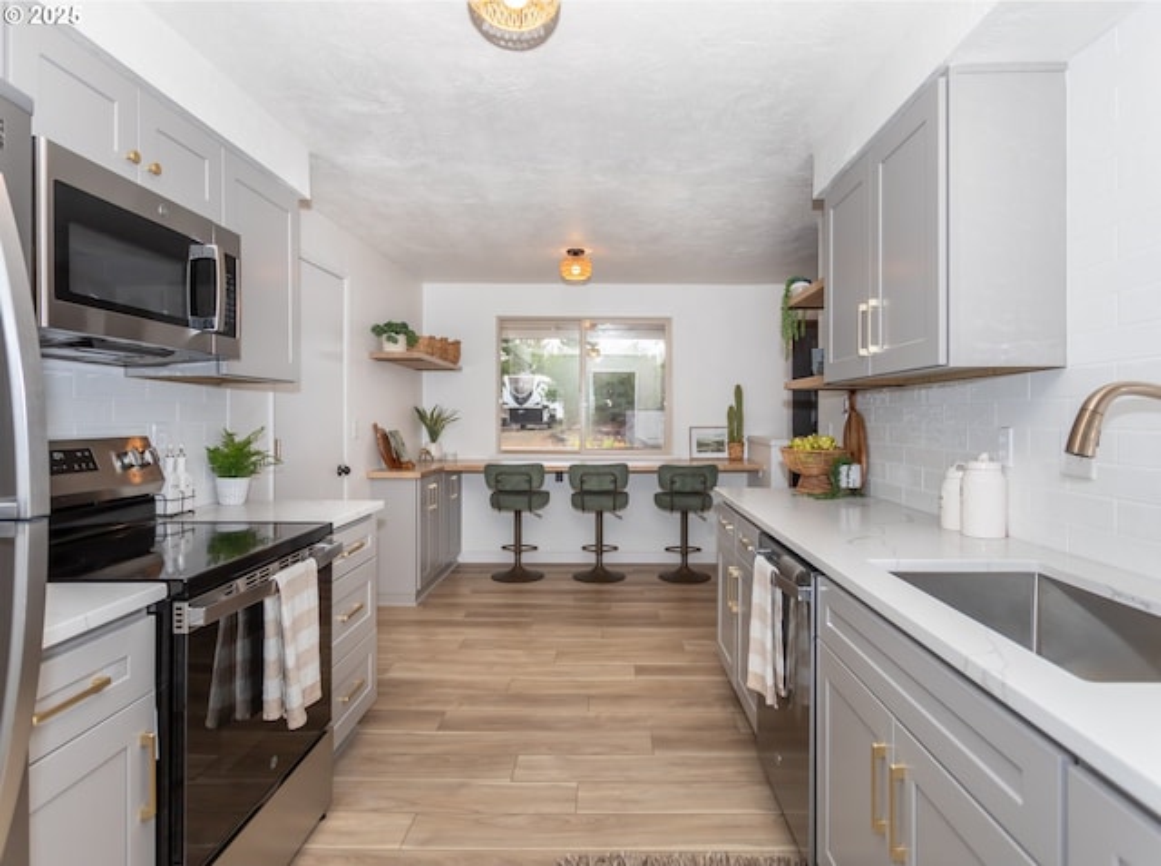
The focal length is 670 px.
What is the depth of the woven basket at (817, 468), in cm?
315.0
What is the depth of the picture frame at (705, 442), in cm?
598.8
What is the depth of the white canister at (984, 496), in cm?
198.2
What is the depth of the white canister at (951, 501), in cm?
212.9
